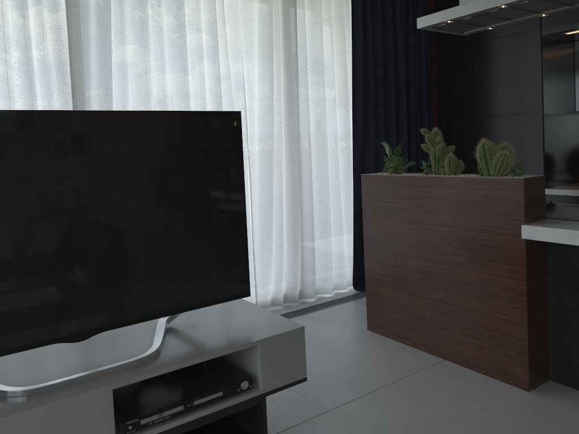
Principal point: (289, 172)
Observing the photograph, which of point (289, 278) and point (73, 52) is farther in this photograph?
point (289, 278)

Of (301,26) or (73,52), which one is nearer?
(73,52)

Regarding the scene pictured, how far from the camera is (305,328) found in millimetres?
3168

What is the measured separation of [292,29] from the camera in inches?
141

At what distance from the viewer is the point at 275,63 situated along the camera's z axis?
356 centimetres

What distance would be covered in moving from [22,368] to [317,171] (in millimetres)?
2553

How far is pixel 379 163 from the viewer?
407 cm

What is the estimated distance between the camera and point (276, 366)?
5.66 ft

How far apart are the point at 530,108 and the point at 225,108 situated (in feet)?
7.37

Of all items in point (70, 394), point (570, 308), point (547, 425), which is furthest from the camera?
point (570, 308)

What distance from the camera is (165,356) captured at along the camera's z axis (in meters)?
1.58

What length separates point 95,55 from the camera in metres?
2.87

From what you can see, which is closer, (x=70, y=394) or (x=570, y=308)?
(x=70, y=394)

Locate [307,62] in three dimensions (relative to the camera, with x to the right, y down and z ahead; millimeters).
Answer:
(134, -828, 3757)

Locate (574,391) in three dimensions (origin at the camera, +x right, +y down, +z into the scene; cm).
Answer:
(127, 98, 222)

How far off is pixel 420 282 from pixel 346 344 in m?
0.57

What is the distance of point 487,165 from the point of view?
237 centimetres

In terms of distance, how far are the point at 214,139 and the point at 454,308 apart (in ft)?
5.13

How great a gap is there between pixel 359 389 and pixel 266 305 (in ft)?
4.19

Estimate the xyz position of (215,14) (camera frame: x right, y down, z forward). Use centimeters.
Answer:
(-48, -102, 321)

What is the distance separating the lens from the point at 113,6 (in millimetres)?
2920

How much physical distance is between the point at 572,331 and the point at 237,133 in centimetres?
174

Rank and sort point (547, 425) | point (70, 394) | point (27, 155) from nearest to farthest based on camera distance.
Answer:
point (70, 394) < point (27, 155) < point (547, 425)
